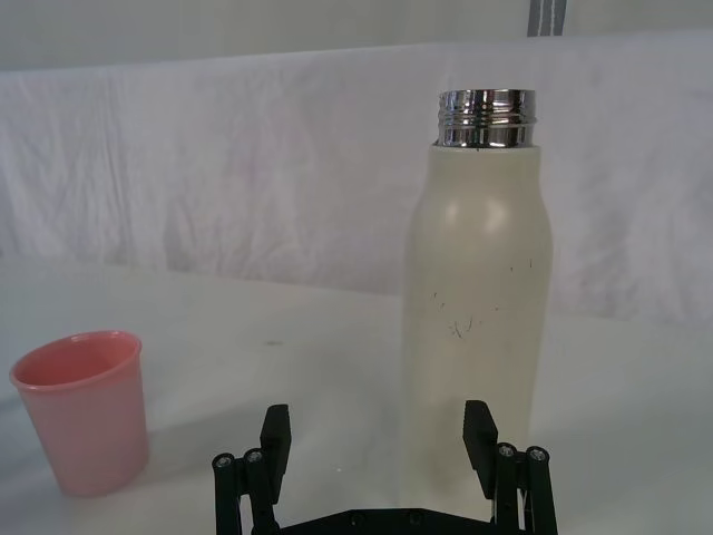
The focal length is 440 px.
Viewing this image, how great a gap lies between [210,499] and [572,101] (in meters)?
0.531

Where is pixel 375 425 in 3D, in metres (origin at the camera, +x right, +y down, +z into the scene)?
(0.012, 0.112, 0.327)

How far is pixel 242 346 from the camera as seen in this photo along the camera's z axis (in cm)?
44.7

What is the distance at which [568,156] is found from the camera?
52.1 cm

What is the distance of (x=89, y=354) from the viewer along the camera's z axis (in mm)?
289

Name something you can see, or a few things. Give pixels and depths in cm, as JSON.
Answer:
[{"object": "thermos", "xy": [478, 313], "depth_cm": 18.8}]

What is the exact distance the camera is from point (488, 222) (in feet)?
0.589

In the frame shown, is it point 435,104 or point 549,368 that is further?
point 435,104

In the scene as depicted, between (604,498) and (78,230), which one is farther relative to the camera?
(78,230)

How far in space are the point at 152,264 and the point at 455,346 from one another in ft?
2.288

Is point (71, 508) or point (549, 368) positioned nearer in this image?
point (71, 508)

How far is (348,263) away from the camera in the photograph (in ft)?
2.123

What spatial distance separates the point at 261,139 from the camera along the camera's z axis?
63.2 cm

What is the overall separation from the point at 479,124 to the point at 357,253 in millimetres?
464

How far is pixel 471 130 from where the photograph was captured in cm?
17.9

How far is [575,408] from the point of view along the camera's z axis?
341mm

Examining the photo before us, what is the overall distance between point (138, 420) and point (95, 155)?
62.0 cm

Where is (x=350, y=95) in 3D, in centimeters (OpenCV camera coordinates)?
(-1.3, -23.5, 57.3)
